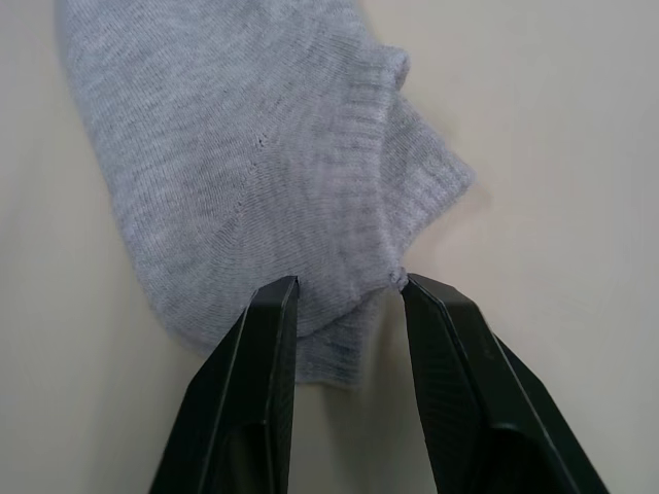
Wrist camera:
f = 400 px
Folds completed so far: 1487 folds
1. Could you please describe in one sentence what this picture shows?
A dark two-fingered gripper is positioned over a folded piece of knitted fabric with ribbed edges, lying on a plain, pale surface.
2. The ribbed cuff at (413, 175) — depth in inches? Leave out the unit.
3.9
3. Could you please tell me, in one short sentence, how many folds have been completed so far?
So far, 1487 folds have been completed.
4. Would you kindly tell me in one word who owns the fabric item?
Unknown
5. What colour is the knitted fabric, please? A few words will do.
Light bluish grey
